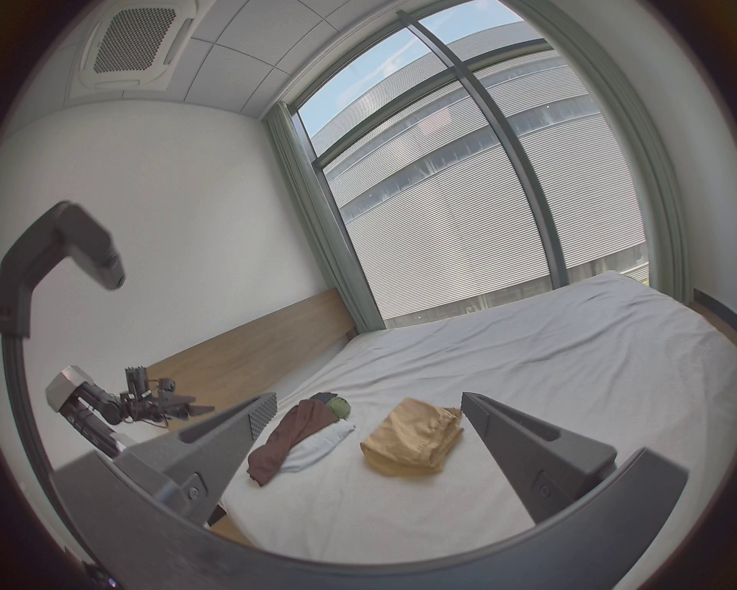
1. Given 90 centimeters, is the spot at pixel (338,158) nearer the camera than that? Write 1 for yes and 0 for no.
0
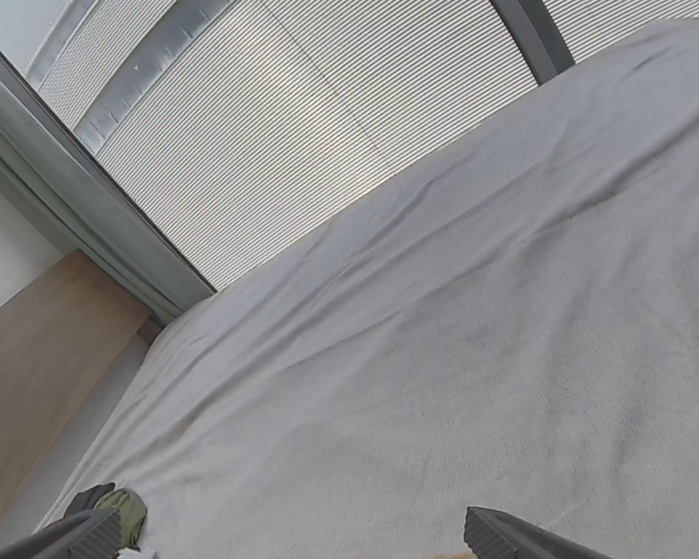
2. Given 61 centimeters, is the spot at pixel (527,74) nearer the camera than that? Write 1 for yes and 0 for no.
0
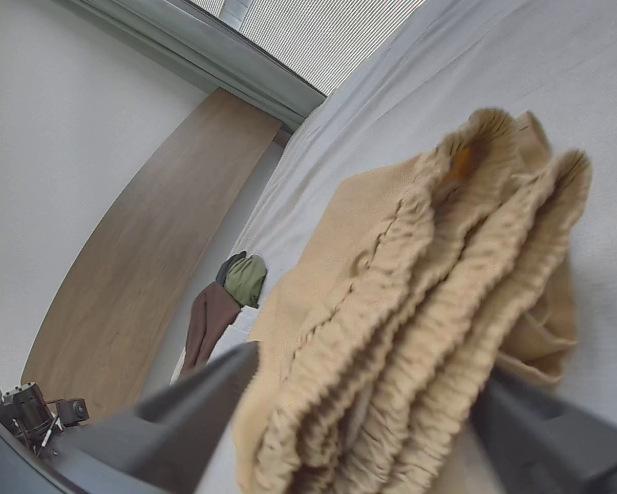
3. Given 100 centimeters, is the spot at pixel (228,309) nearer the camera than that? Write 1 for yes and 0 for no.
1
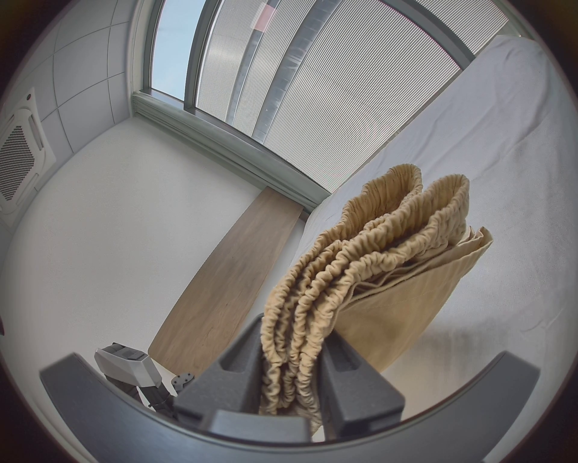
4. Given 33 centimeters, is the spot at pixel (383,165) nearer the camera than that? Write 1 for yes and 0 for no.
0
